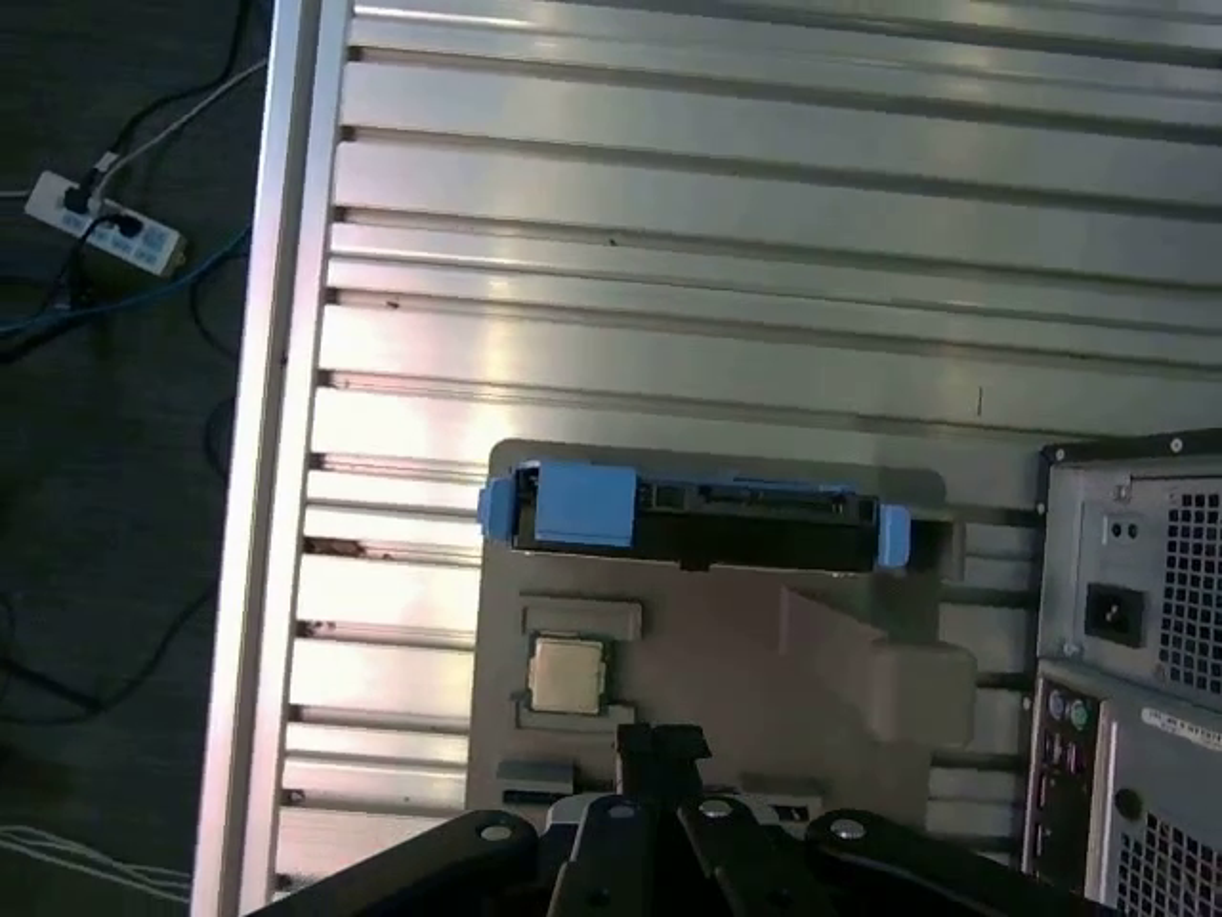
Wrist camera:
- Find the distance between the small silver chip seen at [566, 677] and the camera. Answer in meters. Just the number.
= 0.341
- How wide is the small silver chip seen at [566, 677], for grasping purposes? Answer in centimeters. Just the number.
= 3.4
